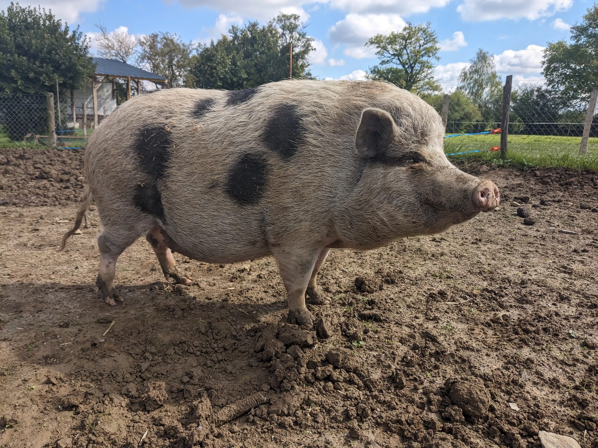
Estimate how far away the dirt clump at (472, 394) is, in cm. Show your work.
Endpoints: (448, 396), (490, 396)
Real size ~ 7.6 cm
Apparent size = 490 - 448 = 42 px
Focal length ~ 470 px
Distance from the camera = focal length * real size / apparent size = 470 * 7.6 / 42 = 85.0 cm
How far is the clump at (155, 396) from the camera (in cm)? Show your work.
Endpoints: (153, 381), (153, 410)
Real size ~ 5.4 cm
Apparent size = 410 - 381 = 29 px
Distance from the camera = focal length * real size / apparent size = 470 * 5.4 / 29 = 87.5 cm
